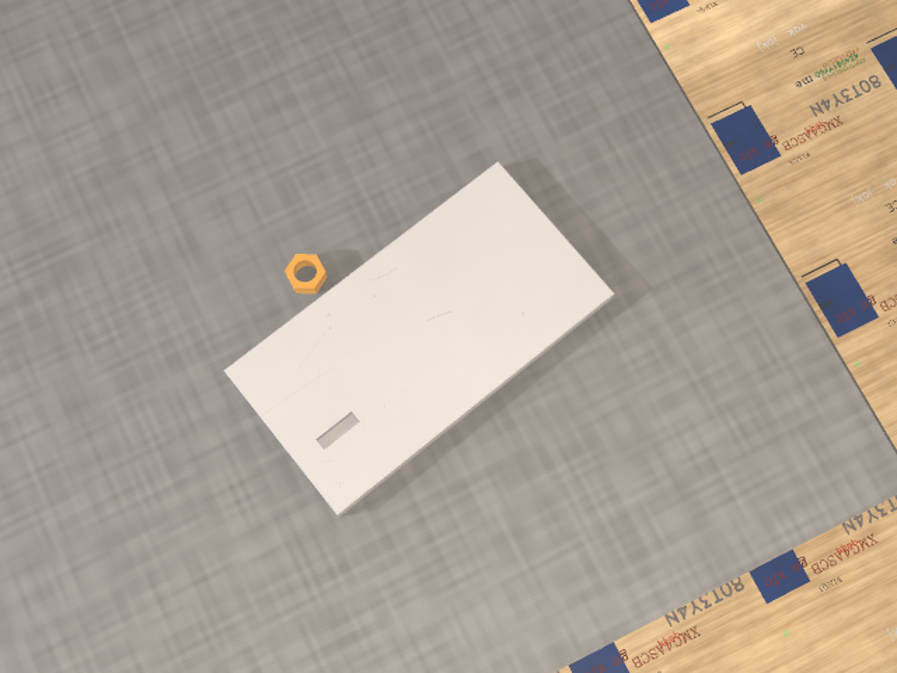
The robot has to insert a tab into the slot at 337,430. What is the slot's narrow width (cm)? 0.6
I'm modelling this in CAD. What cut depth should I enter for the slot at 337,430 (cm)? 0.4
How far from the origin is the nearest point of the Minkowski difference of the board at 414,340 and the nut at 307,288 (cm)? 0.4
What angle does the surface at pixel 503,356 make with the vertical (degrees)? 90
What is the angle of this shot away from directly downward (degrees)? 15
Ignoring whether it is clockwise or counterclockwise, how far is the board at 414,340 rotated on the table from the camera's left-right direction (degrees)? 39
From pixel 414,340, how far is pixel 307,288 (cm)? 5.4
